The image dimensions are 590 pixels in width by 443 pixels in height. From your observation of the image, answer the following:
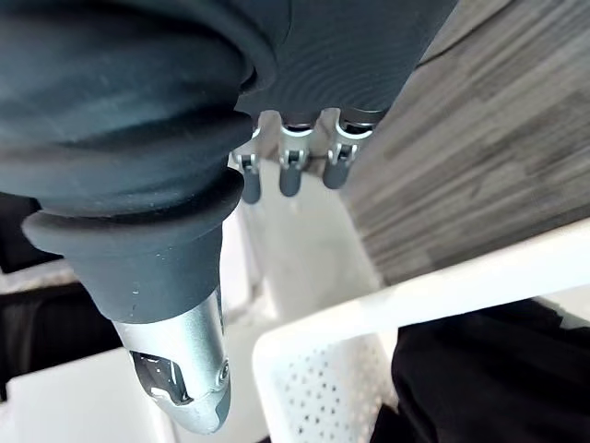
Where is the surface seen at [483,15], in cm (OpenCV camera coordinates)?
(37.9, -42.0, 52.8)

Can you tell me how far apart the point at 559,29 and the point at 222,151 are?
69.2 centimetres

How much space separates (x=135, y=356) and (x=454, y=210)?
68.3cm

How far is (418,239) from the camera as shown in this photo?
694 millimetres

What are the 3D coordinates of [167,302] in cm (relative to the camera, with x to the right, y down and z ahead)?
(-3.0, 1.7, 7.0)

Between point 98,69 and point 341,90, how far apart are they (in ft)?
0.17

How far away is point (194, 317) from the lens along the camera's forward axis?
0.254ft

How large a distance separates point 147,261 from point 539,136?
0.67m

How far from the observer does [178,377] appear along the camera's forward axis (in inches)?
3.37

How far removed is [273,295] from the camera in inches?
18.79

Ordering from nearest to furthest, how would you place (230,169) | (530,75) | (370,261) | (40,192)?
(40,192), (230,169), (530,75), (370,261)

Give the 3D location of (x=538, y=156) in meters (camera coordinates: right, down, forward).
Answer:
(0.451, -0.137, 0.495)

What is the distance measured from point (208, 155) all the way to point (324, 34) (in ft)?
0.10

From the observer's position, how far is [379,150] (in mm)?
749

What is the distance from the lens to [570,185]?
1.531 ft

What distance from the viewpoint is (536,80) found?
1.582 feet

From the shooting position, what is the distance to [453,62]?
0.58 meters

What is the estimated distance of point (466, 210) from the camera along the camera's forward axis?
1.965 feet

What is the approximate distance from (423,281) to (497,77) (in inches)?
22.57

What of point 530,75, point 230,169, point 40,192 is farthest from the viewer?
point 530,75

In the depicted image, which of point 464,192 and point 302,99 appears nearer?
point 302,99

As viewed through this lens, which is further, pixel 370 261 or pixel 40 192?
pixel 370 261

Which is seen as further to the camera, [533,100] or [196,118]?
[533,100]
